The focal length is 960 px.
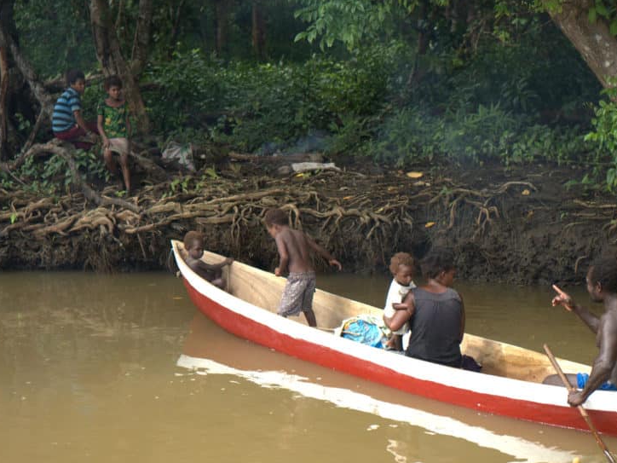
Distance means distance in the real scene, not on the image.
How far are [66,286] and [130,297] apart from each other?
41.7 inches

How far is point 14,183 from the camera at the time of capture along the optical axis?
12.7 m

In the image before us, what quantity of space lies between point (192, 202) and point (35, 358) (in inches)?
159

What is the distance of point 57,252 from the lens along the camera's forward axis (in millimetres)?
11851

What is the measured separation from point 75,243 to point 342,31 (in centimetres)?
453

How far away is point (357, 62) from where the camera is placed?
15.1 m

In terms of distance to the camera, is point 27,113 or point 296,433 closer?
point 296,433

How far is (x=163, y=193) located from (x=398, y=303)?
18.9 feet

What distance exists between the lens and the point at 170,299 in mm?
10457

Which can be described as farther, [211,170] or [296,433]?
[211,170]

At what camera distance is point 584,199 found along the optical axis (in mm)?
10801

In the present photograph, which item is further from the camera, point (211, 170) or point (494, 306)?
point (211, 170)

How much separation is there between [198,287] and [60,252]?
11.7ft

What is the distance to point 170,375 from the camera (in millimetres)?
7507

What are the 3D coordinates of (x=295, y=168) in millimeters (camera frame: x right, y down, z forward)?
(-172, -822, 12529)

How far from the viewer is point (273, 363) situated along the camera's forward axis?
7.88 meters

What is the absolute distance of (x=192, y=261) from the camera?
9.49 m

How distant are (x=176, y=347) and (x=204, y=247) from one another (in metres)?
2.97

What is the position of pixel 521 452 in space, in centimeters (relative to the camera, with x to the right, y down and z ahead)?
(127, 132, 569)

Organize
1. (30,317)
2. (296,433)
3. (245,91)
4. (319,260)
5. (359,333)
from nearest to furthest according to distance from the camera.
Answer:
1. (296,433)
2. (359,333)
3. (30,317)
4. (319,260)
5. (245,91)

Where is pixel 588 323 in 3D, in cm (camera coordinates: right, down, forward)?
(174, 57, 595)

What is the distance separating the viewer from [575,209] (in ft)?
35.2

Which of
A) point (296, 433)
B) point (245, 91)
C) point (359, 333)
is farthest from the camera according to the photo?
point (245, 91)
